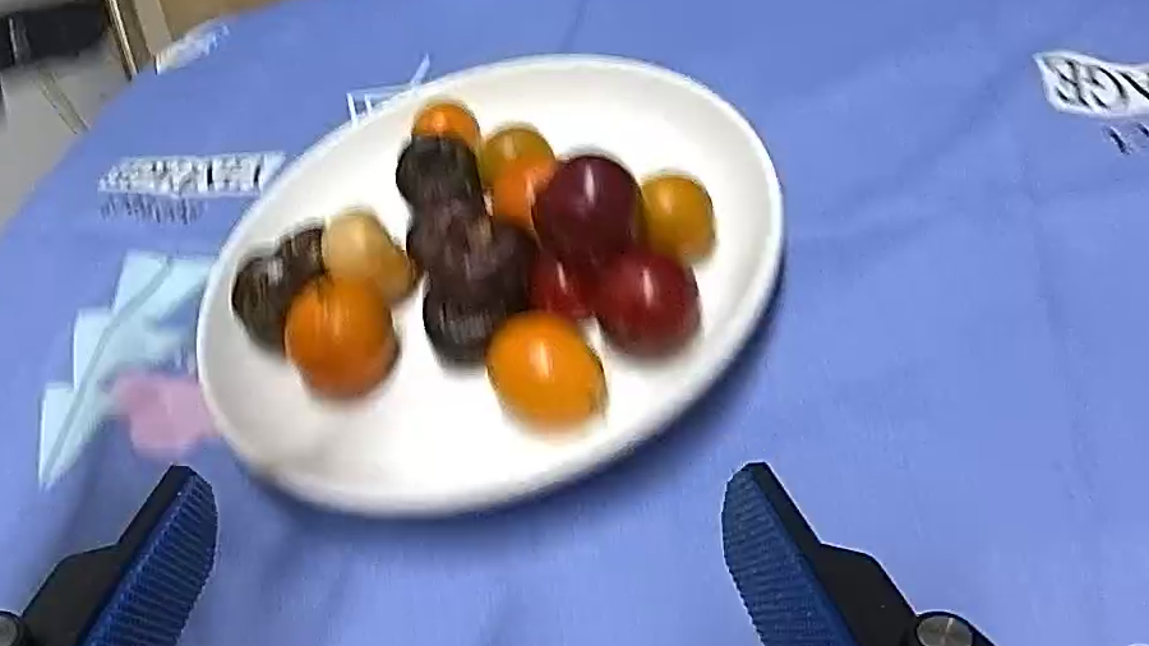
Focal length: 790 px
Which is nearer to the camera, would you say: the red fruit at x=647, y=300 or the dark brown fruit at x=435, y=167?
the red fruit

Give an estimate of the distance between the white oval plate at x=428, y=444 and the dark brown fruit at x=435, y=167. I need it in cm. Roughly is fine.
14 centimeters

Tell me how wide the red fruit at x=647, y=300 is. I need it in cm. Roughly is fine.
4 centimeters

